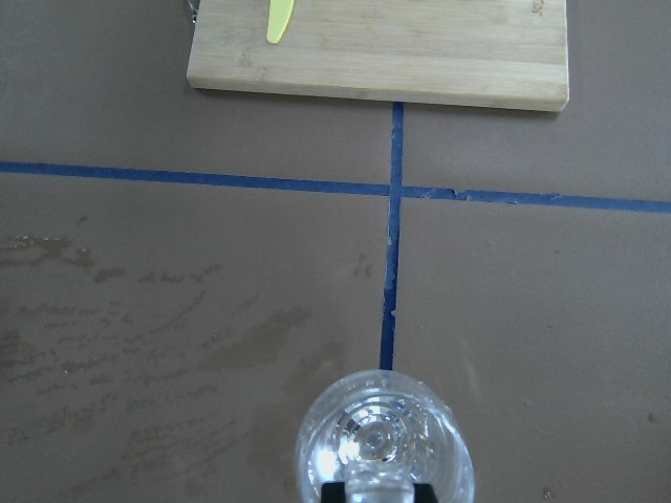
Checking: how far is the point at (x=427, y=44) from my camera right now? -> Approximately 42.5 cm.
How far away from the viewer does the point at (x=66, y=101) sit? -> Roughly 44.0 cm from the viewpoint.
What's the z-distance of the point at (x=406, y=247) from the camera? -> It's roughly 39.9 cm from the lens.
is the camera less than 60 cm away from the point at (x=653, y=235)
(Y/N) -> Y
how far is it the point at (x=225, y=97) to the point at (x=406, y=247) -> About 21.1 cm apart.
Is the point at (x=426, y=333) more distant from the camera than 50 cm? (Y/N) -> N
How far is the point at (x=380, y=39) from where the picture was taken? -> Depth: 42.7 cm.
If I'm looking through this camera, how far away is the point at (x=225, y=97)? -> Maybe 43.7 cm.
